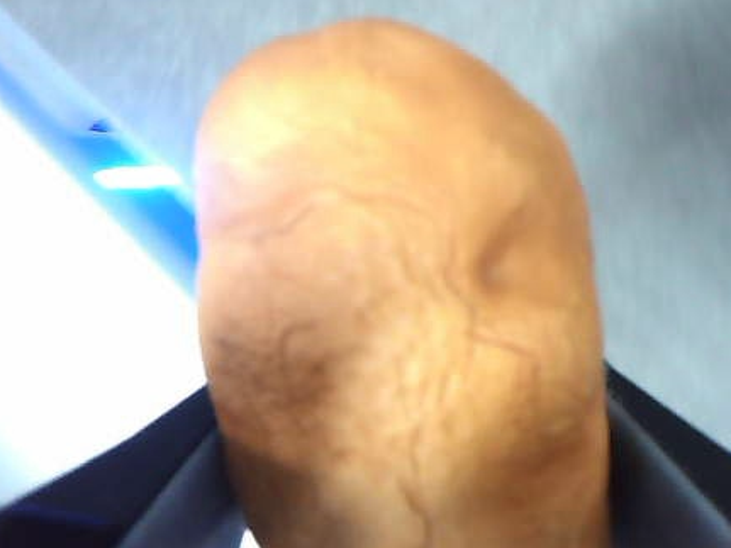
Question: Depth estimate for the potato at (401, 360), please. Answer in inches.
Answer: approx. 3.3 inches

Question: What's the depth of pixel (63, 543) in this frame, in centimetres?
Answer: approx. 7.0 centimetres

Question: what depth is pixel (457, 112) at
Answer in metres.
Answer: approx. 0.086 metres

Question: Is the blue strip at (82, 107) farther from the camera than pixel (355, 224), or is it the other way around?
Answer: the blue strip at (82, 107)

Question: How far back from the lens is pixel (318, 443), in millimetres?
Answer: approx. 87 millimetres

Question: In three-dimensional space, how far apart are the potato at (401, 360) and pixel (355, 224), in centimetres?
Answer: approx. 1.5 centimetres

